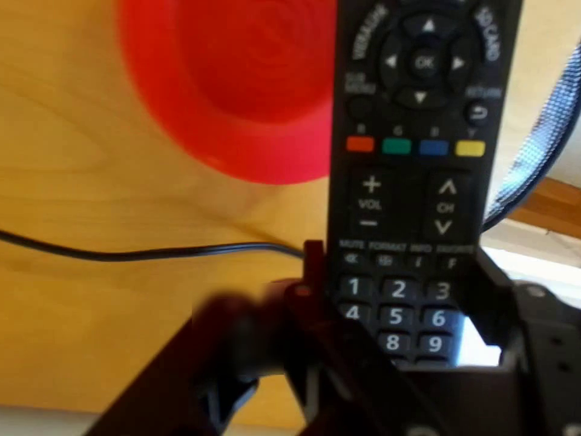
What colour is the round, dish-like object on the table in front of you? Bright red
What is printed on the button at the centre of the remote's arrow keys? The letters OK
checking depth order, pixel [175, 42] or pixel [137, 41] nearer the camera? Pixel [137, 41].
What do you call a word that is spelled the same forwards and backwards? A word that reads the same in both directions is called a palindrome.
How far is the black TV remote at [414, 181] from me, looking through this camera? 13.3 centimetres.
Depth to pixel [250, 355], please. 11.5 centimetres.
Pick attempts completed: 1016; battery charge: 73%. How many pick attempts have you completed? I have completed 1016 pick attempts.
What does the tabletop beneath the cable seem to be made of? It seems to be made of light-coloured wood.
